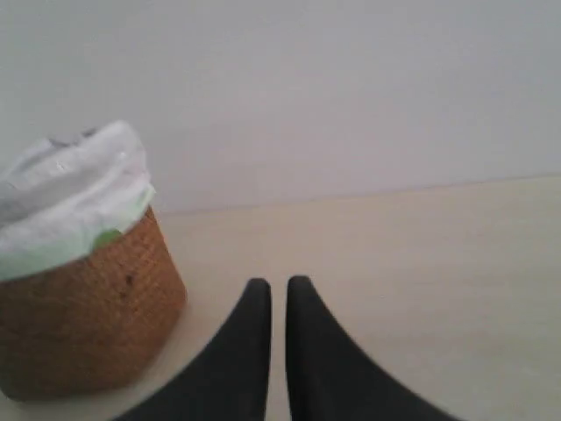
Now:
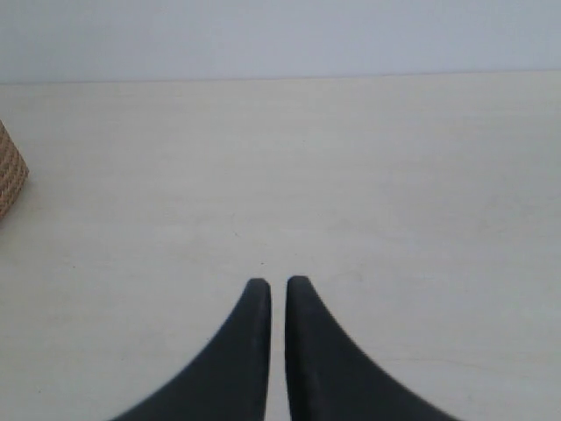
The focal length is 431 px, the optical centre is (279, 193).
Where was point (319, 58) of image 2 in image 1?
[444, 170]
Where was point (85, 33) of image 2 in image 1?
[231, 173]
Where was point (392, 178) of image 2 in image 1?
[549, 296]
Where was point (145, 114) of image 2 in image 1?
[282, 238]
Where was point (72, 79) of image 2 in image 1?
[220, 210]
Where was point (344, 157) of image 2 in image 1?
[488, 273]
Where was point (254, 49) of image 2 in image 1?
[378, 169]
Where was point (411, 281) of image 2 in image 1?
out of view
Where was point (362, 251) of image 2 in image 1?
[526, 384]
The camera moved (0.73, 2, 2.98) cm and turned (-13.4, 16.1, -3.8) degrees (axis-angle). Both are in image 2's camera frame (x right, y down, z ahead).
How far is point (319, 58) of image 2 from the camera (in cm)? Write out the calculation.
Match in image 1: (444, 170)
Lens distortion: small
Corrected for the turn = (444, 170) rotated by (13.4, -16.1, 3.8) degrees = (323, 77)
Shift in y = 77 - 58 = 19 px
Pixels from centre = 77 - 193 = -116 px
Depth = (focal length * move down - pixels from centre * move ahead) / shift = (431 * 2 - (-116) * 2.98) / 19 = (862 - (-345.68)) / 19 = 1207.68 / 19 = 63.6 cm
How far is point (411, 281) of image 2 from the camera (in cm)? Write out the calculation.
Match in image 1: out of view, so can't triangulate
Depth by eye ~ 33.4 cm
